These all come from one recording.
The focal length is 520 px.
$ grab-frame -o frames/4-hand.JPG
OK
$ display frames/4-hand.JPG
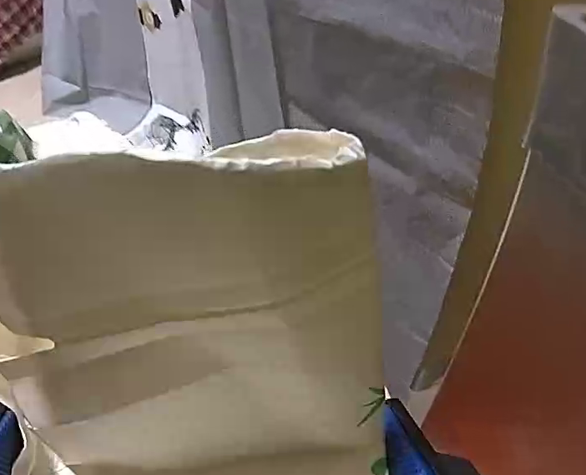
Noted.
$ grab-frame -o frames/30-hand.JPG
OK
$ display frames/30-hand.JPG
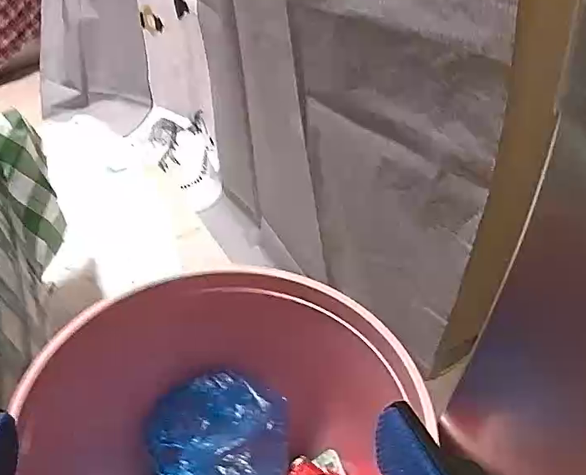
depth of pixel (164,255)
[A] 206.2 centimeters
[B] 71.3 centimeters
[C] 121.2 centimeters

B

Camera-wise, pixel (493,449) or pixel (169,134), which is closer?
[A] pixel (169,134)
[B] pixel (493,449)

B

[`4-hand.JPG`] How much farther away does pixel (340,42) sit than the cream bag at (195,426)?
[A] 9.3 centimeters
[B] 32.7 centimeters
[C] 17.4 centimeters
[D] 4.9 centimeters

C

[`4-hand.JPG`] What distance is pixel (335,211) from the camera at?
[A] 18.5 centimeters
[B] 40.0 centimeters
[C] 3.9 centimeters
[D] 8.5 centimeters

D

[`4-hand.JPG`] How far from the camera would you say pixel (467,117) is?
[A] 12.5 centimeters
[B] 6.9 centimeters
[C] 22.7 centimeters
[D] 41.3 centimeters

C

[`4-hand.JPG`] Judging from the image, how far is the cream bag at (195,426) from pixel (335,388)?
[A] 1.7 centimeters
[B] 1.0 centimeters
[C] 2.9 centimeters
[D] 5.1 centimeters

C

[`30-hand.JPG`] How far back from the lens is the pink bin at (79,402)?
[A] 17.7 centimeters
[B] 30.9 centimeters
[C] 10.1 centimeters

B

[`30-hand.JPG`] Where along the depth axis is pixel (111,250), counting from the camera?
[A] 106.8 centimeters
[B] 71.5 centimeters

B

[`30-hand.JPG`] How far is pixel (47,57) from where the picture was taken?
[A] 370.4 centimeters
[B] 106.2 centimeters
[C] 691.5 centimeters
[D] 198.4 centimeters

B

